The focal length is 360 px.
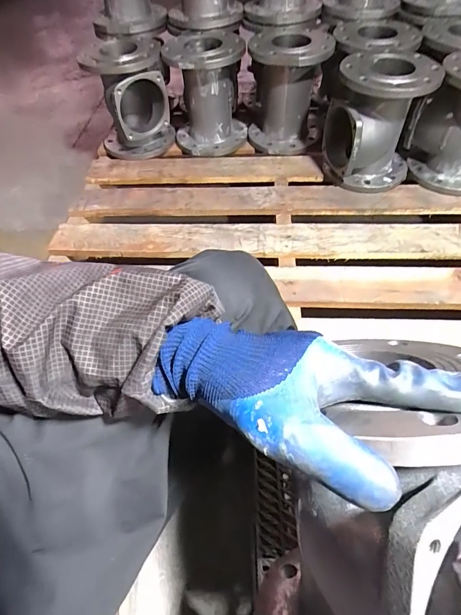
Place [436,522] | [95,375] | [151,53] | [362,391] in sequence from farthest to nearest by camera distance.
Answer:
[151,53] → [95,375] → [362,391] → [436,522]

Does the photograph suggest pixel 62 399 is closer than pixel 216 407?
No

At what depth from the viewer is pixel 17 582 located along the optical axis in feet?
0.913

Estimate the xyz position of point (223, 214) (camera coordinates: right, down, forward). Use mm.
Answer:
(-19, -233, 909)

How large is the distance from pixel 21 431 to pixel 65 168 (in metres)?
1.208

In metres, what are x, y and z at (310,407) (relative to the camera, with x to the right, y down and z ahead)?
(0.042, 0.052, 0.190)

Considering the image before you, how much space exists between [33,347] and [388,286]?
0.653 meters

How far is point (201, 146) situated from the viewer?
1006 millimetres

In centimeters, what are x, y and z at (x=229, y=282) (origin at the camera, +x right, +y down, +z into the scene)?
(-0.1, -2.1, 31.5)

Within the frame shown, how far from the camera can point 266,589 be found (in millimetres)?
353

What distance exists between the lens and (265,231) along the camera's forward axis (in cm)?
84.2

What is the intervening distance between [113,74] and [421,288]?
2.706 feet

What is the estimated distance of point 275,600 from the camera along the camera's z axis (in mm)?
344

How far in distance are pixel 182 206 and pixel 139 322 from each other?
2.397ft

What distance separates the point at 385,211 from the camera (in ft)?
2.812

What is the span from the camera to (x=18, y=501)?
0.293 m

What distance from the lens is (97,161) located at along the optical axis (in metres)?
1.053

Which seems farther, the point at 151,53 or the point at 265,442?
the point at 151,53

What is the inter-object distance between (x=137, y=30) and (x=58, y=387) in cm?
99.4

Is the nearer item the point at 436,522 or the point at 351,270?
the point at 436,522

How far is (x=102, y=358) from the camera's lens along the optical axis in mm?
249

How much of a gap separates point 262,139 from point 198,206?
29.4 cm

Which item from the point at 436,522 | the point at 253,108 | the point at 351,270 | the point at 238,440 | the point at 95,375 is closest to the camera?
the point at 436,522
